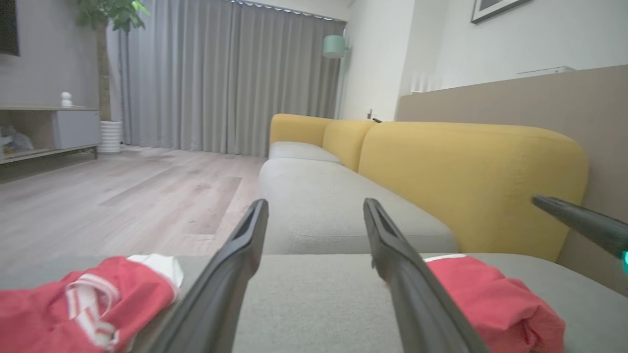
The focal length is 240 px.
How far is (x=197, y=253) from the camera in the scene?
1.025m

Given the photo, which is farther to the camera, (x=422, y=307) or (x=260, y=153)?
(x=260, y=153)

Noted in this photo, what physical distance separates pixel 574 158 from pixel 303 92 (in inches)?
126.71

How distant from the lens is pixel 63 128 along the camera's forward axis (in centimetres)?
181.4

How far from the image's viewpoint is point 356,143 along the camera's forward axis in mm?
1734

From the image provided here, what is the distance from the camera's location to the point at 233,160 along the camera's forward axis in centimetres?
302.2

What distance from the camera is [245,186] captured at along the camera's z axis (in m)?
2.023

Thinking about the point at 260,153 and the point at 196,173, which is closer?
the point at 196,173

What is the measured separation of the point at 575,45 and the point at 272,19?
10.543 feet

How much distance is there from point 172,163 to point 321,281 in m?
2.621

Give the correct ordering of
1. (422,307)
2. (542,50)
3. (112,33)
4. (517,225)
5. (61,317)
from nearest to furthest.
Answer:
(422,307) < (61,317) < (517,225) < (542,50) < (112,33)

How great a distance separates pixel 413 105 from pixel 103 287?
1.795 metres

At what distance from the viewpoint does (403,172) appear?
1.129 m

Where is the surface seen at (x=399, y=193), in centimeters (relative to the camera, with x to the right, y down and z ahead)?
(40.4, 2.8, 114.1)

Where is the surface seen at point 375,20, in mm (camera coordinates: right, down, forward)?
(603, -1640, 2315)

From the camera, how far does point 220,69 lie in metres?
3.174

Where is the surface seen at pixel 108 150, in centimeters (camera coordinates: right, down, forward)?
(-221.5, -39.7, 251.8)

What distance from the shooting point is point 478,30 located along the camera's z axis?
1432 millimetres

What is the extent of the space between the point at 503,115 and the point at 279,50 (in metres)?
3.040

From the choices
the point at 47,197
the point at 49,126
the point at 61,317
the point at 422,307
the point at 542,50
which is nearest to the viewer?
the point at 422,307

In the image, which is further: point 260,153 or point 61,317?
point 260,153

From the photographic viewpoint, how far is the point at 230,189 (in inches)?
75.74

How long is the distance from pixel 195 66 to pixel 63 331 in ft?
12.041
